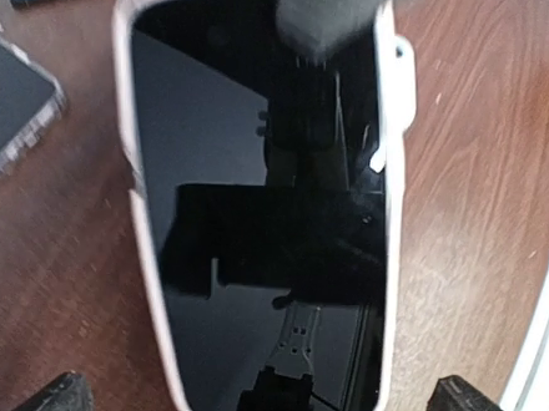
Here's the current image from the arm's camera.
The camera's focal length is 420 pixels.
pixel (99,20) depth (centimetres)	25.2
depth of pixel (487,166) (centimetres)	25.2
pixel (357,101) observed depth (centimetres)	10.6
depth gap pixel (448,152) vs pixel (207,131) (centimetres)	13.7
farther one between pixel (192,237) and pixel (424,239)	pixel (424,239)
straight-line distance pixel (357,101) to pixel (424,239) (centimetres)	14.5
